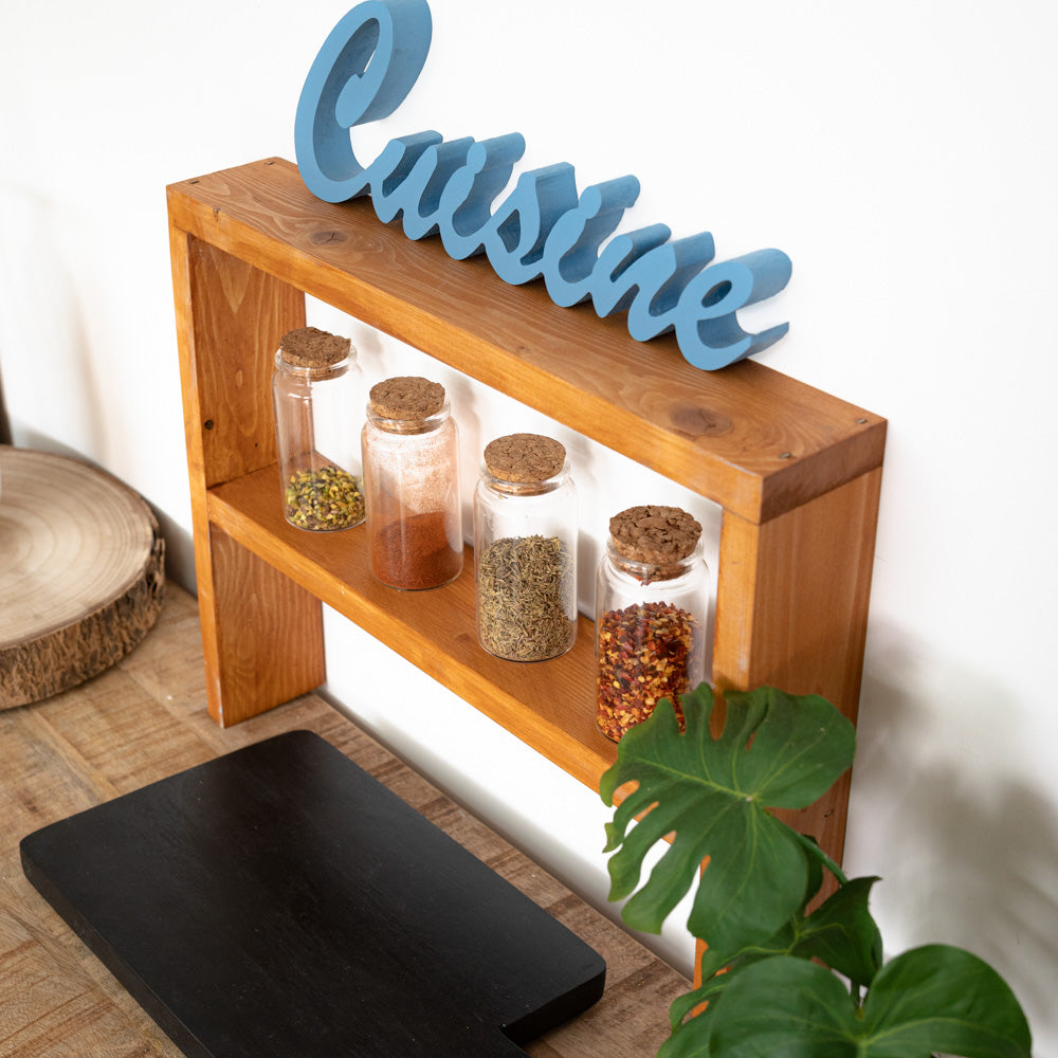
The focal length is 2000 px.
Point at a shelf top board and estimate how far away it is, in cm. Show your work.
Location: (543, 344)
Opposite edges: (172, 185), (855, 476)
Apparent size = √((855 - 172)² + (476 - 185)²) = 742 px
Actual size ≈ 31.6 cm
Distance = focal length · actual size / apparent size = 2000 · 31.6 / 742 = 85.2 cm
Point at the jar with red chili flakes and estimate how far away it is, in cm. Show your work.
Location: (649, 616)
Opposite edges: (617, 741), (663, 508)
Apparent size = √((663 - 617)² + (741 - 508)²) = 237 px
Actual size ≈ 10.4 cm
Distance = focal length · actual size / apparent size = 2000 · 10.4 / 237 = 87.8 cm
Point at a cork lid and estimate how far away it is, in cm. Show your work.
Location: (655, 533)
Opposite edges: (609, 532), (699, 535)
Apparent size = √((699 - 609)² + (535 - 532)²) = 90 px
Actual size ≈ 3.9 cm
Distance = focal length · actual size / apparent size = 2000 · 3.9 / 90 = 86.7 cm
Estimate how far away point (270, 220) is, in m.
0.976
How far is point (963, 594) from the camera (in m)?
0.815
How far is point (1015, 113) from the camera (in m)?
0.737
